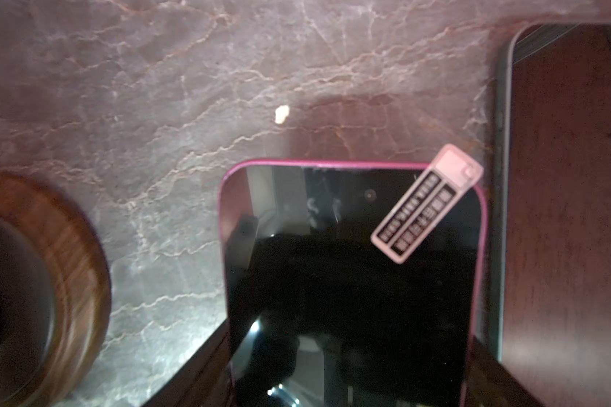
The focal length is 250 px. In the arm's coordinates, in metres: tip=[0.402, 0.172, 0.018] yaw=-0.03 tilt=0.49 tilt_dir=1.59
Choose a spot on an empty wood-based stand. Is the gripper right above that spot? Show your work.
Empty wood-based stand: pixel (67, 272)
Spot straight below the gripper: (334, 315)
Error right in the image ≈ -0.099 m
Error up in the image ≈ 0.019 m
Image right, in the arm's axes = (cos(yaw), sin(yaw)) = (cos(-0.03), sin(-0.03)) = (1.000, -0.030)
Image up, in the arm's axes = (-sin(yaw), cos(yaw)) = (0.030, 1.000)
Move = error right × image right + error up × image up = -0.099 × (1.000, -0.030) + 0.019 × (0.030, 1.000) = (-0.098, 0.022) m
Target = tip + move = (0.402, 0.172) + (-0.098, 0.022) = (0.304, 0.194) m
Length of the move = √((-0.098)² + 0.022²) = 0.100 m
Lined up (within 0.02 m)? 0.100 ≥ 0.02, so no
